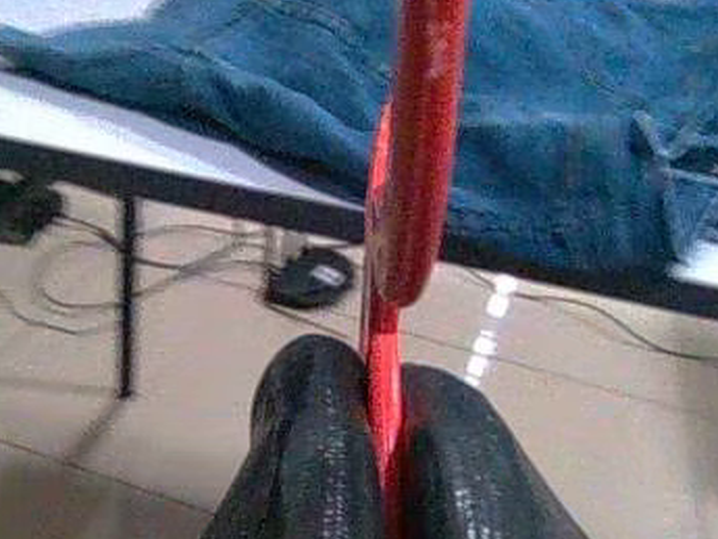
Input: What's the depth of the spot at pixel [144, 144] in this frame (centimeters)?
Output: ~37.1 centimeters
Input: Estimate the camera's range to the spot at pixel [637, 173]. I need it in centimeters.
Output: ~31.9 centimeters
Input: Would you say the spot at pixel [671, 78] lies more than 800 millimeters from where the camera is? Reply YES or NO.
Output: NO
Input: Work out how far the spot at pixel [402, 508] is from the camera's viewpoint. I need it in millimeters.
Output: ~70 millimeters
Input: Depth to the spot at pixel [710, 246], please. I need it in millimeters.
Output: ~374 millimeters
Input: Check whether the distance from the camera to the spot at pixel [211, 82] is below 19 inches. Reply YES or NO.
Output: YES
